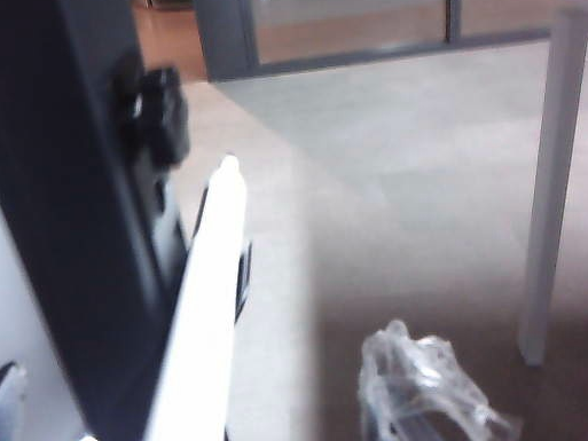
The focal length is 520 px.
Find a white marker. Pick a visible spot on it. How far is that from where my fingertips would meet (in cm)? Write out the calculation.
Where the fingertips would meet: at (192, 367), depth ≈ 9.6 cm
White marker: at (205, 315), depth ≈ 12.4 cm
Ahead = object depth - fingertip depth = 12.4 - 9.6 = 2.8 cm
Right of the fingertips ≈ 0.0 cm
Down from the fingertips ≈ -0.1 cm
Total distance = √(ahead² + right² + down²) = √(2.8² + 0.0² + (-0.1)²) = 2.8 cm
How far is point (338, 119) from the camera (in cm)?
220.8
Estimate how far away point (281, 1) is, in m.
2.55
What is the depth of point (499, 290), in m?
1.26
